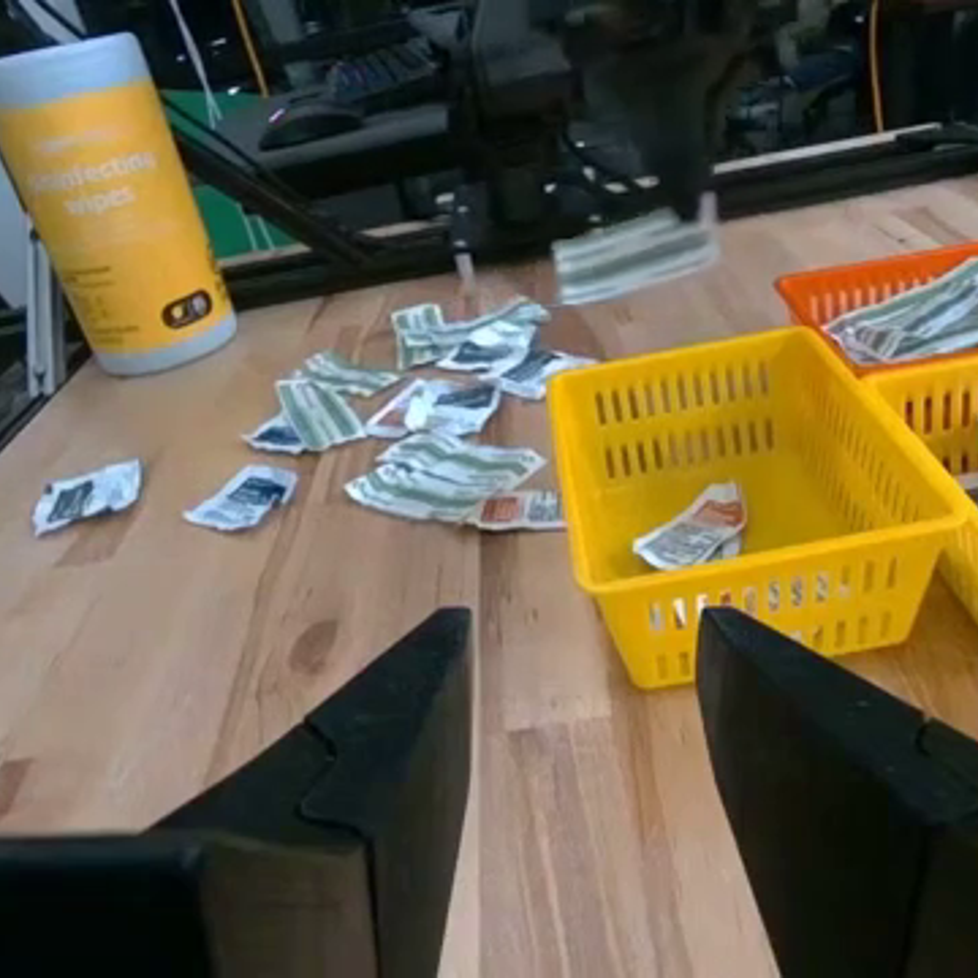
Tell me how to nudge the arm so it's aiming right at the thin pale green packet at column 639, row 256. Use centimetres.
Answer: right 5cm, up 1cm
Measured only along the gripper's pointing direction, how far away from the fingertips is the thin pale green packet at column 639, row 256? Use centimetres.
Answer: 35cm
